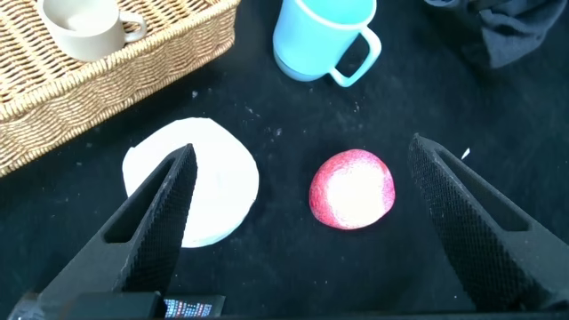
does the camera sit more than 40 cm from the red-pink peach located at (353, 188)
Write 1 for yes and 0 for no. 0
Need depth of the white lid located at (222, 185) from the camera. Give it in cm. 23.1 cm.
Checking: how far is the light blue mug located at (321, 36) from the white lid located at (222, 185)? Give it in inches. 5.8 in.
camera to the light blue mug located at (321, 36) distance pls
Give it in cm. 24.0 cm.
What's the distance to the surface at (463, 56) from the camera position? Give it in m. 0.392 m.
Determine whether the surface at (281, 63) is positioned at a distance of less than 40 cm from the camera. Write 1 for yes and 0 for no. 1
